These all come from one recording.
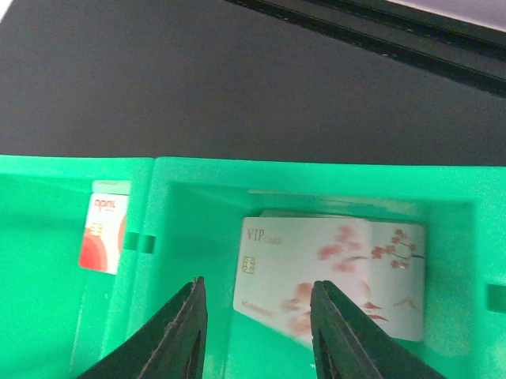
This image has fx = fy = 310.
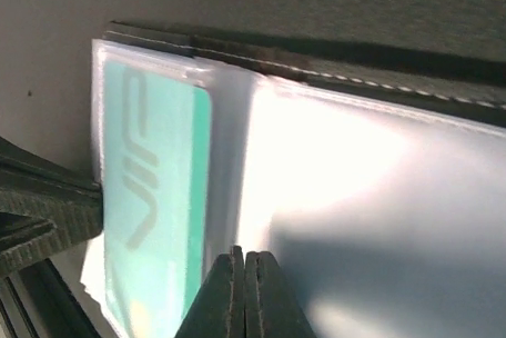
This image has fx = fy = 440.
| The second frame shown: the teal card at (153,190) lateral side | left |
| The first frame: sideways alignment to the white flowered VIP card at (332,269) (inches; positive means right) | 1.5 |
